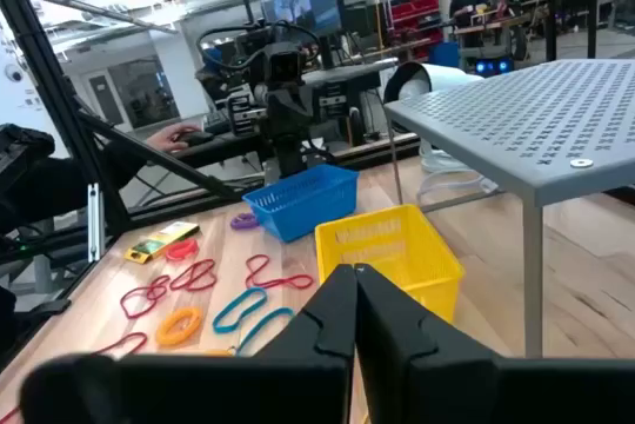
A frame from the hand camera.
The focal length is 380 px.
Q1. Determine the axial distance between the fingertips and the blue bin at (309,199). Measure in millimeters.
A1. That'd be 410 millimeters.

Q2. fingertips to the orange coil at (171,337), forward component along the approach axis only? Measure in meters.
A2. 0.233 meters in the pointing direction.

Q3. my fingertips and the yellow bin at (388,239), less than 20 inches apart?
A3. Yes.

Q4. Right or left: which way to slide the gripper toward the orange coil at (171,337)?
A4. Easy: left.

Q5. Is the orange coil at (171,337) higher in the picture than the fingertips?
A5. No.

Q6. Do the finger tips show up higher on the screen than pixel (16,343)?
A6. Yes.

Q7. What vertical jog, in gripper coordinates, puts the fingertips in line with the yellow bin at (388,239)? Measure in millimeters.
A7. Go 115 millimeters down.

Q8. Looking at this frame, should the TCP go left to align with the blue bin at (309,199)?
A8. Yes.

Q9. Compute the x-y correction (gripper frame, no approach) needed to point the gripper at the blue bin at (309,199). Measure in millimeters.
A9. You'd move 20 millimeters left and 112 millimeters down.

